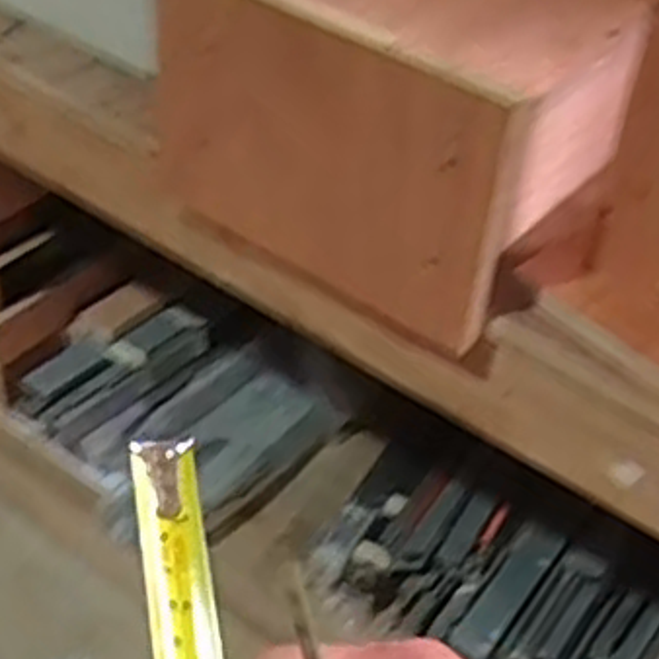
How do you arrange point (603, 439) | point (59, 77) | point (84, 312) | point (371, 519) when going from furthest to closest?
point (84, 312) → point (371, 519) → point (59, 77) → point (603, 439)

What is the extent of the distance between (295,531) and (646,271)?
2.361ft

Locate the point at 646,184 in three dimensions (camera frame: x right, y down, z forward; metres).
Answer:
(0.217, -0.099, 0.792)

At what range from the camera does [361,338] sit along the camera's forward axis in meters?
0.964

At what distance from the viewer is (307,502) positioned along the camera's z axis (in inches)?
56.76

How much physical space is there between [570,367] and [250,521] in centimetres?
68.5

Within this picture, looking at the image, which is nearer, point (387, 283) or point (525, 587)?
point (387, 283)

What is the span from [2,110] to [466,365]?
1.756 ft

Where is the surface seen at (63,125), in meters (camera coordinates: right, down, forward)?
(-0.243, -0.185, 1.066)

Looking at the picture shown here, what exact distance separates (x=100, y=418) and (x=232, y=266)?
531mm

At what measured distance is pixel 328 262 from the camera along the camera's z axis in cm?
93.3

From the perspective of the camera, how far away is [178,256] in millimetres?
1060

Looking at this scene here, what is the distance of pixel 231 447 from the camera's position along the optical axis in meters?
1.428

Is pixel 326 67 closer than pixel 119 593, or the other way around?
pixel 326 67

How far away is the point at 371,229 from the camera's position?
884 millimetres

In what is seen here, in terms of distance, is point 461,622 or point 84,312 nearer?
point 461,622

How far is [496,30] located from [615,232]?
247 mm

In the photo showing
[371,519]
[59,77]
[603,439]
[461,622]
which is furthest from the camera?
[371,519]

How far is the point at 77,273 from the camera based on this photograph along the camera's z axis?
60.11 inches

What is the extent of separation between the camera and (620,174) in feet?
2.639

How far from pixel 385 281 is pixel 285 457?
20.50 inches

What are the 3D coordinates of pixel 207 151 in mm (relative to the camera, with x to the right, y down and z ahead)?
(-100, -146, 956)

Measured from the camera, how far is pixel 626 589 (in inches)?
50.00
